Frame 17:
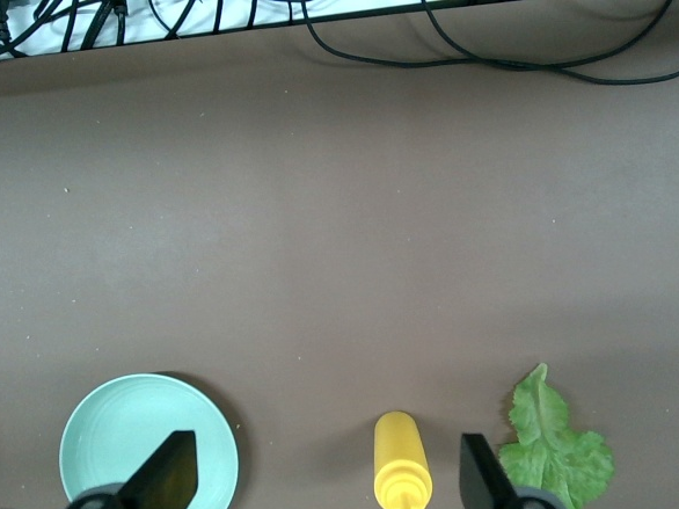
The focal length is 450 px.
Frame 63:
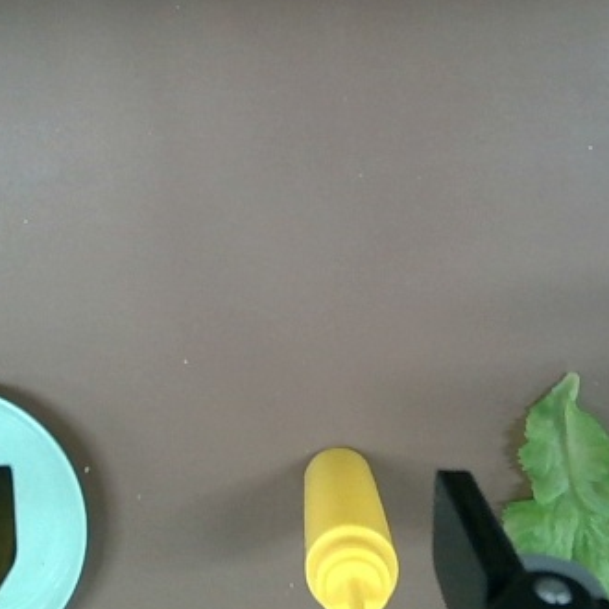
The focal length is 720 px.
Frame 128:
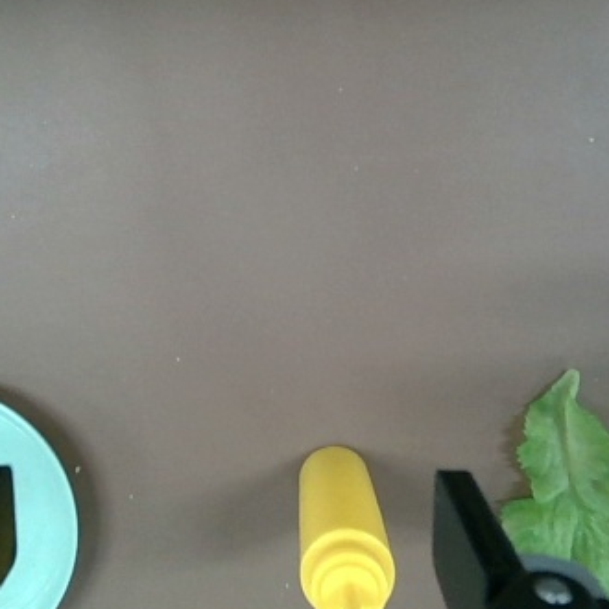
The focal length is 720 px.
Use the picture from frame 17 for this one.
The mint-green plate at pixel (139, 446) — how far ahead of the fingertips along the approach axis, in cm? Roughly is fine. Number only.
33

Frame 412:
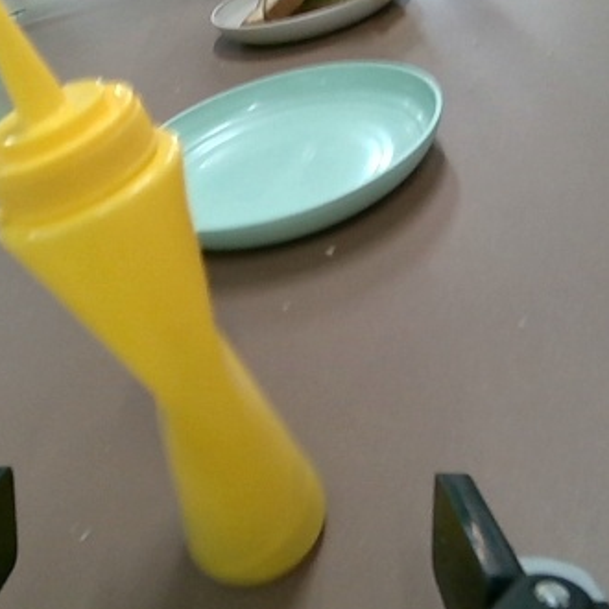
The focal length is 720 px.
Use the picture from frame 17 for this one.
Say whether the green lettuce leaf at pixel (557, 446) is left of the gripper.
no

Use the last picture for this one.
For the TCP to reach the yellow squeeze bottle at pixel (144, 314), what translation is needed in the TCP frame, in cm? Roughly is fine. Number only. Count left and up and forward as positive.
(1, 5, -3)

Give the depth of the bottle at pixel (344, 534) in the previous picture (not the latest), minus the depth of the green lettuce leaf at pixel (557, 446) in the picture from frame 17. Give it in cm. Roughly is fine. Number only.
-12

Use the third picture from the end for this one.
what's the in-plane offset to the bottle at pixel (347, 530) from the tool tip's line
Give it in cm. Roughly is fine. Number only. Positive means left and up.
(-5, -12)

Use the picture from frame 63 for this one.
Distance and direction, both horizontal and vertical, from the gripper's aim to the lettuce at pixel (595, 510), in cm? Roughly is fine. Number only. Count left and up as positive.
(-23, -17)

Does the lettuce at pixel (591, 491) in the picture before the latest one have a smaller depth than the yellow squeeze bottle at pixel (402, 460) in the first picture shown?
no

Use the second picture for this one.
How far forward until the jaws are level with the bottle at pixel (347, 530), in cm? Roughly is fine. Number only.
19

